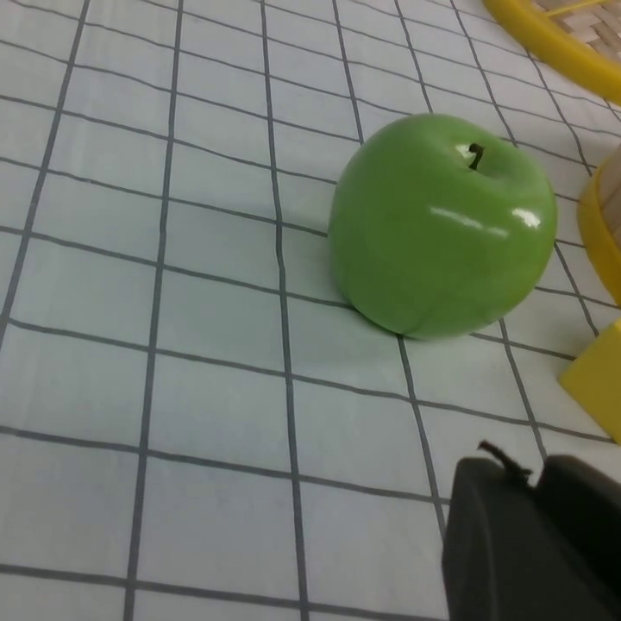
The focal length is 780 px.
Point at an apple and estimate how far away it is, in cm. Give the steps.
Pixel: (442, 216)
Endpoints: (339, 181), (537, 280)
Span in pixels = sqrt((537 - 339)^2 + (280 - 181)^2) = 221 px
Real span: about 7.7 cm
Depth = focal length * real span / span in pixels = 780 * 7.7 / 221 = 27.2 cm
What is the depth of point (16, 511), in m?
0.205
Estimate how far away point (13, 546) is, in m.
0.199
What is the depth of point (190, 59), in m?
0.393
